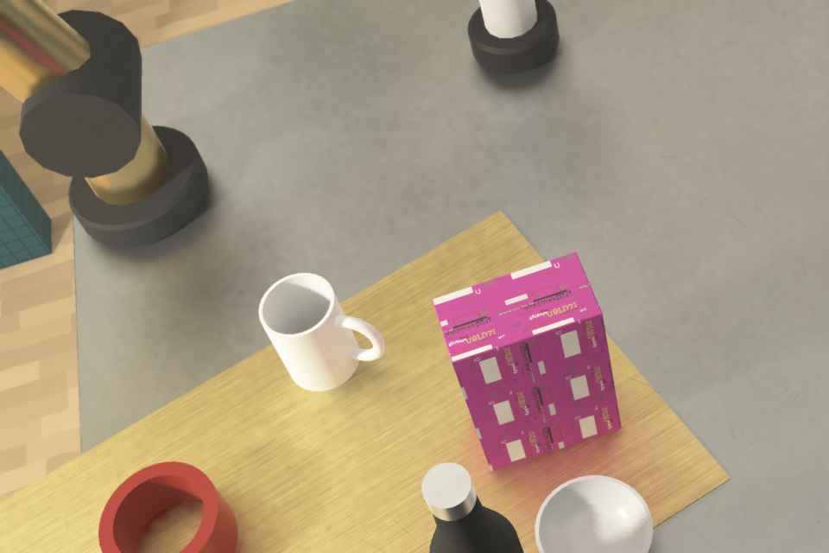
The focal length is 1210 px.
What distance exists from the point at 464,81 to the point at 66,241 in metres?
1.443

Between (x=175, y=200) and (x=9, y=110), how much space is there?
5.716 feet

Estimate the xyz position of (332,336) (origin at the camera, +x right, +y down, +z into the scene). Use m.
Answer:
(-0.068, 0.050, 1.012)

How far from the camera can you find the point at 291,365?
1.032 meters

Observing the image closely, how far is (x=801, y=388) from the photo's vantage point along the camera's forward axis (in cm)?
96.1

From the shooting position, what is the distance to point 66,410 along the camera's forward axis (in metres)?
2.211

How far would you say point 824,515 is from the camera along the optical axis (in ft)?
2.940

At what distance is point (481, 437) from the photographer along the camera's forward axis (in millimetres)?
932

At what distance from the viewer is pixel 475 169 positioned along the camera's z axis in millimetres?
1175

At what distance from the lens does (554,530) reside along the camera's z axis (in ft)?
3.025

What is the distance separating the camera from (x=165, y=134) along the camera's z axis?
1250 mm

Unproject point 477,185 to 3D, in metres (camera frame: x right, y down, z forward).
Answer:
(0.060, -0.088, 1.163)

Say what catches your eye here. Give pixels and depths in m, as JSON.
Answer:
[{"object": "box", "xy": [531, 360], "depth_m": 0.868}]

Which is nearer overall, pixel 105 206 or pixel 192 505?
pixel 192 505

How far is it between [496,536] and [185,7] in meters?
2.310

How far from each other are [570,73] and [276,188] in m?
0.319

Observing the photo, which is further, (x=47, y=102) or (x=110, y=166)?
(x=110, y=166)

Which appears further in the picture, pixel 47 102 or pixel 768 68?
pixel 768 68
